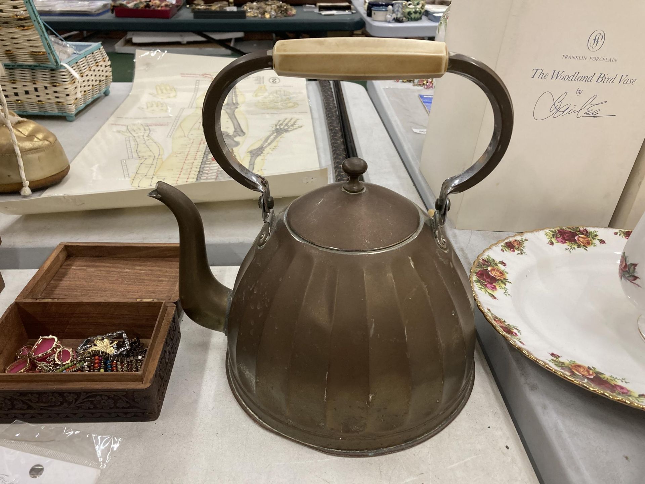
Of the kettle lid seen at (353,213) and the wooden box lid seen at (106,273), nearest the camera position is the kettle lid.
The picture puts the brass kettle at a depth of 0.435 m.
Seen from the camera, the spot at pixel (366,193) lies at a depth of 0.460 m.
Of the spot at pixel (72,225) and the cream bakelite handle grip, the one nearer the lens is the cream bakelite handle grip.
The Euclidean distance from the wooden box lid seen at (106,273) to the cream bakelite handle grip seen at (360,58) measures 0.365 m.
